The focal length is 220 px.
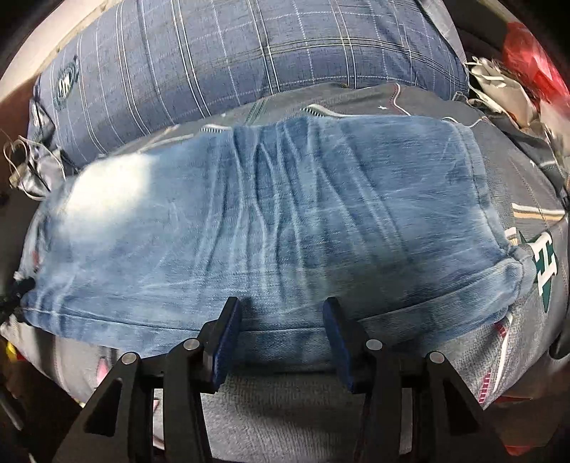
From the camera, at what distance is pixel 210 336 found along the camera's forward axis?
0.080 m

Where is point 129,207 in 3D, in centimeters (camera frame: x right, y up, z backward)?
(-13.5, 3.4, -15.9)

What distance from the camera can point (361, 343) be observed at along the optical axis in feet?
0.241

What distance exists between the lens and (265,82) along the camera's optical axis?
0.329 m

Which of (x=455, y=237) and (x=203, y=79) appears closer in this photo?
(x=455, y=237)

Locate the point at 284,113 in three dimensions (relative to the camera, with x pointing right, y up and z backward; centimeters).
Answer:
(0.3, 16.8, -24.3)

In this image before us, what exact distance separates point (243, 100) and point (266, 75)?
70mm

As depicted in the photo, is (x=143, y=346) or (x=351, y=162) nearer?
(x=143, y=346)

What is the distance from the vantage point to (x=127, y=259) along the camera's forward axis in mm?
142

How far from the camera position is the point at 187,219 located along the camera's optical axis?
0.491ft

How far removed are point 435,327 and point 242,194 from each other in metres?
0.148

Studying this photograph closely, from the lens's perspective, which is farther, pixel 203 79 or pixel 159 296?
pixel 203 79

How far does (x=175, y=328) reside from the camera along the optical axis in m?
0.111

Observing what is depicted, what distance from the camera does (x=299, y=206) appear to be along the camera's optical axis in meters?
0.139

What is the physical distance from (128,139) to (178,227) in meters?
0.430

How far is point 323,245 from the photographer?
0.123 m

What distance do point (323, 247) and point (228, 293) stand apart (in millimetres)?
60

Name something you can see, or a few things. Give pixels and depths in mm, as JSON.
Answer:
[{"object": "jeans", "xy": [285, 221], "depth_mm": 135}]
